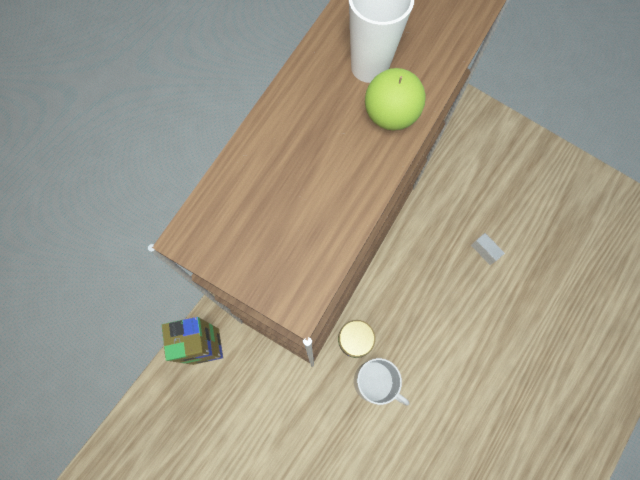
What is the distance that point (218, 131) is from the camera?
2.131m

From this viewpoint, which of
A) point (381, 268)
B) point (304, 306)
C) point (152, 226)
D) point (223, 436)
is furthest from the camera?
point (152, 226)

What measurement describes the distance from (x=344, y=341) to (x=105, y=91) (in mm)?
1797

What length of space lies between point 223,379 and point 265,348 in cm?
11.7

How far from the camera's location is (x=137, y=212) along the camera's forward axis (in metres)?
2.013

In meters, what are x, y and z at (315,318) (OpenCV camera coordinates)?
(-0.005, 0.081, 0.484)

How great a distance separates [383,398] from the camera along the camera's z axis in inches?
41.80

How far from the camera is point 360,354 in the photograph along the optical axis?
106.0cm

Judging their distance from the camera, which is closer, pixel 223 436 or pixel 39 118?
pixel 223 436

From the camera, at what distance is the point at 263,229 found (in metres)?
0.512

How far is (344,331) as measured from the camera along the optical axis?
107.4 centimetres

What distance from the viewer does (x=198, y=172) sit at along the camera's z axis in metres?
2.070

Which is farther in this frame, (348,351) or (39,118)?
(39,118)

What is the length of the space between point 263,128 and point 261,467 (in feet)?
2.584

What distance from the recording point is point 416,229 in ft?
3.888

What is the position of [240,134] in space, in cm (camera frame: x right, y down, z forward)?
(-9.3, -12.3, 54.6)

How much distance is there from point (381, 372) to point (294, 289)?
659mm
